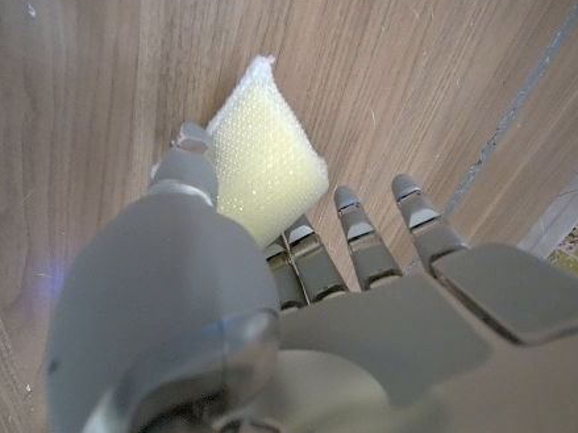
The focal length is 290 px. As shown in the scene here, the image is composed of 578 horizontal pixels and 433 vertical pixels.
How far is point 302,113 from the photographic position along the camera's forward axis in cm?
22.0

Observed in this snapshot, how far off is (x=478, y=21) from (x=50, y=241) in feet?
1.157

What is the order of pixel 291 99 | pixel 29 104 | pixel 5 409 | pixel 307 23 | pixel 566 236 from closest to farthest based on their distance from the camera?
pixel 29 104 < pixel 307 23 < pixel 291 99 < pixel 5 409 < pixel 566 236

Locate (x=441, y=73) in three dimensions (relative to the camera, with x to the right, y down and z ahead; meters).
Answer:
(0.129, -0.111, 0.258)

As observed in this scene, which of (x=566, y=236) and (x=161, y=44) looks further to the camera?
(x=566, y=236)

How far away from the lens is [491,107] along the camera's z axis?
1.015 ft

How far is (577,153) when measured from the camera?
0.442 meters

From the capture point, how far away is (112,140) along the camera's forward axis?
174 mm

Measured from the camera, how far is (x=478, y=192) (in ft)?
1.274

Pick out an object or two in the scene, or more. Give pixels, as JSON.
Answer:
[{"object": "sponge", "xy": [263, 182]}]

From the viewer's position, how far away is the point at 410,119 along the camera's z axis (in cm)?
27.0

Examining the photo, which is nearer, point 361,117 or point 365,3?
point 365,3

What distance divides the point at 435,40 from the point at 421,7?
29 millimetres

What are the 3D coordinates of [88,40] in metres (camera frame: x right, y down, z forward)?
(-0.100, -0.081, 0.146)

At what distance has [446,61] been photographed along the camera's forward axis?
0.831 feet

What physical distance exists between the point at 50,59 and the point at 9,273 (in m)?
0.132

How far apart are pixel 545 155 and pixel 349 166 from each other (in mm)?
325

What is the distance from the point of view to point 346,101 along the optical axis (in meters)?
0.232
